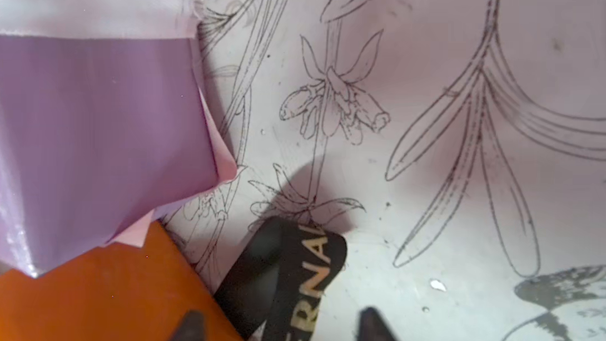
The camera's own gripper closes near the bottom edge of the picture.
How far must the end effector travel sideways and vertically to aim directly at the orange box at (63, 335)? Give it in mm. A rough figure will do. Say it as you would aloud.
left: eighty-two millimetres, down: forty-three millimetres

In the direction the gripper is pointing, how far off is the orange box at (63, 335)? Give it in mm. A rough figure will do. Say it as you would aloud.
twenty-nine millimetres

